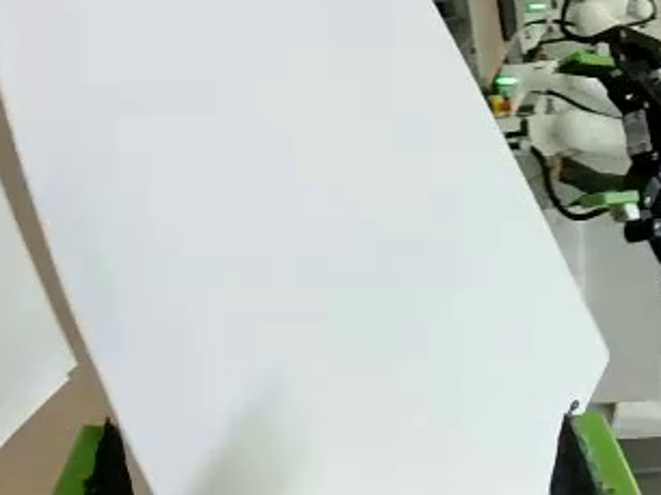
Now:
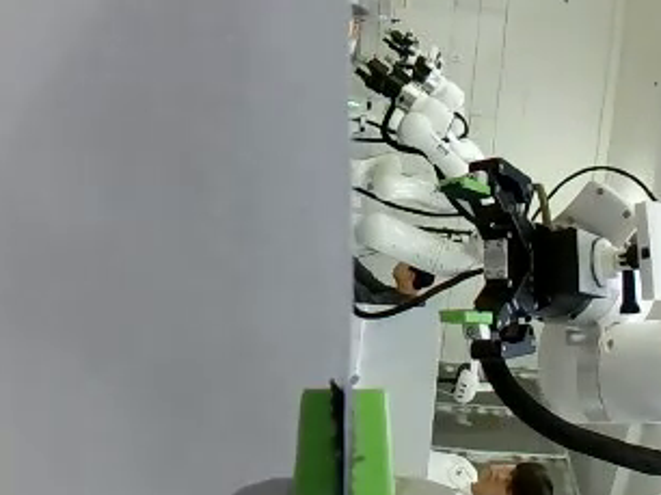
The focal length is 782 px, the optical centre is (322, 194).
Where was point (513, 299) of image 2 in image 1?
[659, 172]
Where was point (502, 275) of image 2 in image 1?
[645, 148]
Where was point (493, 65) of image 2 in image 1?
out of view
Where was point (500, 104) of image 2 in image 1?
out of view
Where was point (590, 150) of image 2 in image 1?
out of view
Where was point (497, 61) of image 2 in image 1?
out of view
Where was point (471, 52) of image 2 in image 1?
out of view
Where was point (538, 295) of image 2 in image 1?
out of view
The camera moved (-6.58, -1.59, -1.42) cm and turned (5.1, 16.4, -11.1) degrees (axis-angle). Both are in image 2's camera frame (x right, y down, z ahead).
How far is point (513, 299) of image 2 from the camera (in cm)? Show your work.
Same point in image 1: (659, 172)
Lens distortion: too large to triangulate
Depth by eye: about 58.3 cm
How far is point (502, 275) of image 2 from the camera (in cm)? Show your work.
Same point in image 1: (645, 148)
Lens distortion: too large to triangulate
Depth by eye: about 58.8 cm
